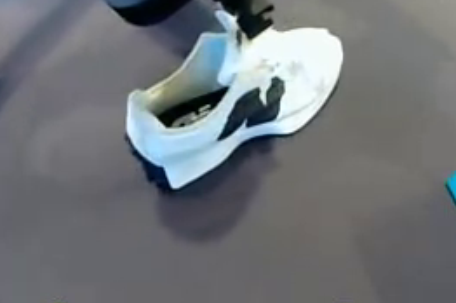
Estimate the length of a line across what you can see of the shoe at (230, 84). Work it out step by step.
Real span ≈ 12.9 cm
Endpoints: (206, 34), (256, 136)
Apparent span = √((256 - 206)² + (136 - 34)²) = 114 px
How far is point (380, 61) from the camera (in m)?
0.46
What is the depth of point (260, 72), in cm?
37.2
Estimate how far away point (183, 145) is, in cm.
37.7
